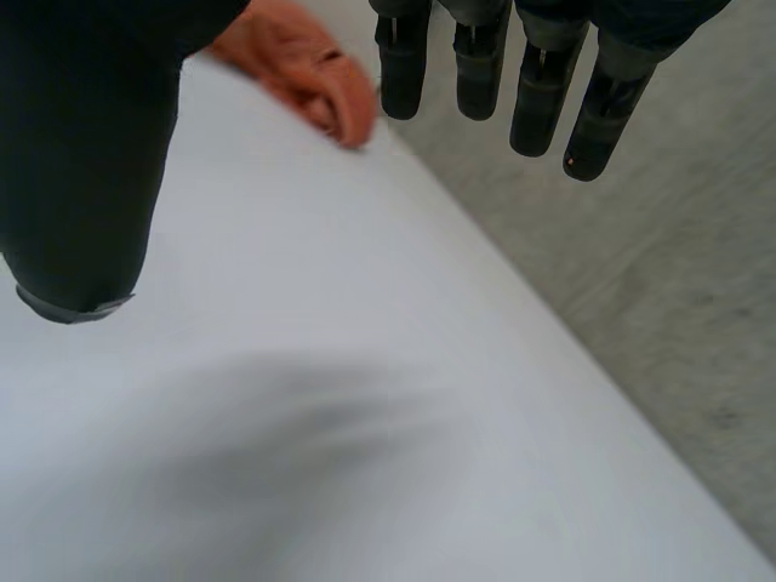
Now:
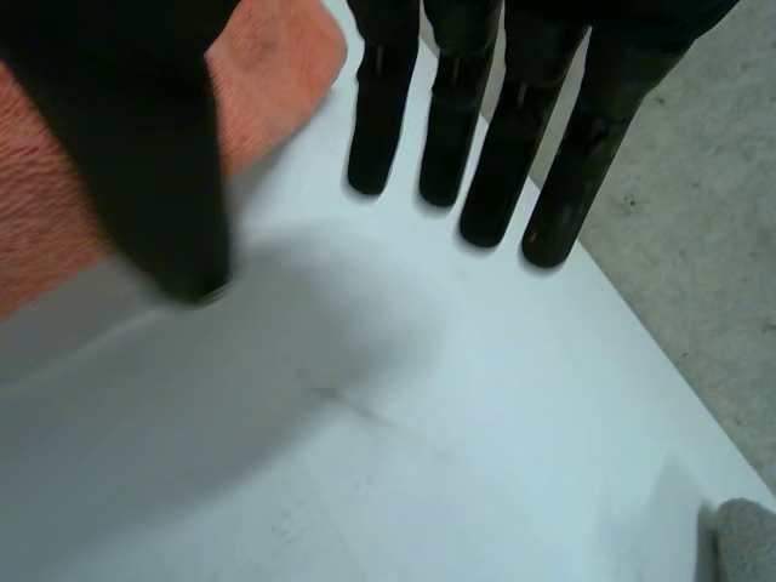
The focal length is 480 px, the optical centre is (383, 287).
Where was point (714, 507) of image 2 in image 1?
out of view
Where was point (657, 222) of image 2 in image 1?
[747, 442]
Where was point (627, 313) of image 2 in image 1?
[730, 549]
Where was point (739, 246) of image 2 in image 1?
out of view
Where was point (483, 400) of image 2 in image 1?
out of view
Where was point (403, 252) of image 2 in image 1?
[474, 518]
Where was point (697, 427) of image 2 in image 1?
out of view
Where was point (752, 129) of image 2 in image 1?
out of view
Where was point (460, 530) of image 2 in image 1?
out of view
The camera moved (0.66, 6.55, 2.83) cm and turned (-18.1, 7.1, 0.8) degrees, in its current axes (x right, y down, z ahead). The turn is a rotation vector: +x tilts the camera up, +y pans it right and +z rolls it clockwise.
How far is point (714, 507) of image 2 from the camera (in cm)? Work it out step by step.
Same point in image 1: out of view, so can't triangulate
Estimated depth: about 40.7 cm
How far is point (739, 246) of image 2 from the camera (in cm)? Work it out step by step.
Same point in image 1: out of view, so can't triangulate
Estimated depth: about 52.9 cm
